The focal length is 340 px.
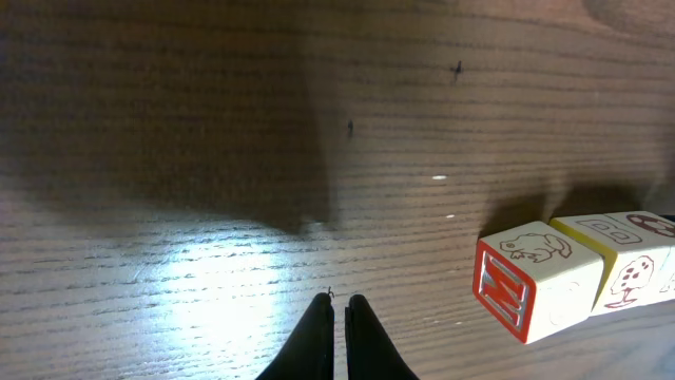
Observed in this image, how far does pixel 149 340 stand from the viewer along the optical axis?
4.17 inches

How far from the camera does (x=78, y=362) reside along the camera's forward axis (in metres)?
0.101

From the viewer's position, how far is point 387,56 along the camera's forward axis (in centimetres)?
9.6

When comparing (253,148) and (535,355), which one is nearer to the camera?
(253,148)

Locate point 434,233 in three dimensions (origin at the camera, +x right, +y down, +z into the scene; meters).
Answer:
(0.035, 0.016, 0.128)

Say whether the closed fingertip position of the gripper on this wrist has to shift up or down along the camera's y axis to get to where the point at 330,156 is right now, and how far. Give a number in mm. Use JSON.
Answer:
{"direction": "up", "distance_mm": 44}

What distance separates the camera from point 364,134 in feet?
0.338

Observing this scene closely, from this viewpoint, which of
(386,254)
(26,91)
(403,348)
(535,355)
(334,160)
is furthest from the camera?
(535,355)

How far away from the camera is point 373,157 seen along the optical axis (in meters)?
0.107

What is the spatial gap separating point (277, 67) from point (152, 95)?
0.102 feet

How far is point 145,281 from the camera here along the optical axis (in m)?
0.098

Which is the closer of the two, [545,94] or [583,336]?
[545,94]

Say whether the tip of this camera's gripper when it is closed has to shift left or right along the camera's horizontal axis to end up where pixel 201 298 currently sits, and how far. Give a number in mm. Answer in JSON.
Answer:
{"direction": "left", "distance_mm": 42}

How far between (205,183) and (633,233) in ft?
0.532

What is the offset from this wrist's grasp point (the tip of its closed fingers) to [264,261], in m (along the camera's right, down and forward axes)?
(-0.023, -0.011, 0.013)

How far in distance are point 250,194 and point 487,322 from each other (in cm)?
12.9

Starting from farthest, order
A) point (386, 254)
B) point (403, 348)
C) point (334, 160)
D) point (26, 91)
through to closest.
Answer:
1. point (403, 348)
2. point (386, 254)
3. point (334, 160)
4. point (26, 91)

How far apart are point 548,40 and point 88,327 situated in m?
0.168

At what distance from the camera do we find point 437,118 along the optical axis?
0.109 m

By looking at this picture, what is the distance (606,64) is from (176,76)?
5.69 inches

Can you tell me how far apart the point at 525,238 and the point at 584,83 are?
61 mm

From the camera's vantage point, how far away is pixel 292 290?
11.7cm

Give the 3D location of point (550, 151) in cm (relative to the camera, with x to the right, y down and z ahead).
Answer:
(8.1, -1.5, 13.1)

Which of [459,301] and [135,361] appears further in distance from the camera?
[459,301]

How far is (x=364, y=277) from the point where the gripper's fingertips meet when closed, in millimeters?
31

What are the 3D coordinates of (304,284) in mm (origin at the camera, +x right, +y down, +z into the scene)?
(-12, 32, 117)

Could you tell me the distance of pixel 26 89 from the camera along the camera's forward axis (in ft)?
0.240
